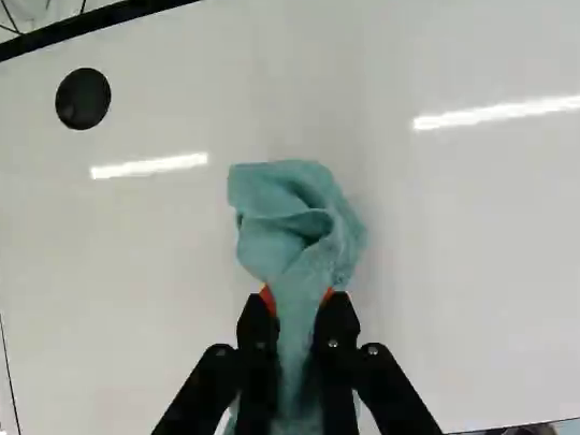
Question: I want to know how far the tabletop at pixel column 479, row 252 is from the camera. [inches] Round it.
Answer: It's 12 inches away.

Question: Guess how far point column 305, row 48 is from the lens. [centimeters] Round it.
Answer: The depth is 35 centimeters.

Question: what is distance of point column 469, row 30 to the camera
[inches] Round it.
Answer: Somewhere near 13 inches.

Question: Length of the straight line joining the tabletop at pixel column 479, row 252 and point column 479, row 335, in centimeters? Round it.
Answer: They're about 10 centimeters apart.

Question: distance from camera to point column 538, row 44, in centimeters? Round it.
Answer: 31 centimeters or so.

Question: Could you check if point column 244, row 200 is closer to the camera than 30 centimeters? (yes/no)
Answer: Yes.

